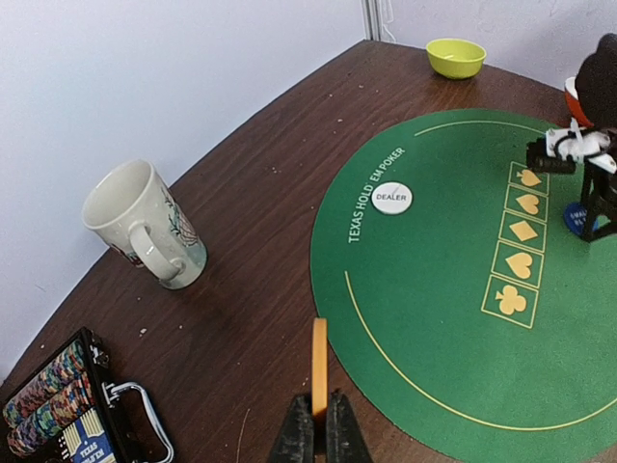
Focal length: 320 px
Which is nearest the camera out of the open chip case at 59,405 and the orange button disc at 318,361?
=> The orange button disc.
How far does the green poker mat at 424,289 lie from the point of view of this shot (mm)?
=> About 303mm.
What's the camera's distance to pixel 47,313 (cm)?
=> About 38.6cm.
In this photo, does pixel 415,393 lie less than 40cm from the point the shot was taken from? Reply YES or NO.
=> YES.
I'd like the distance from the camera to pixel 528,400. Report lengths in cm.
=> About 22.0cm.
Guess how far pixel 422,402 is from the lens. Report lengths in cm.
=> About 24.4cm.
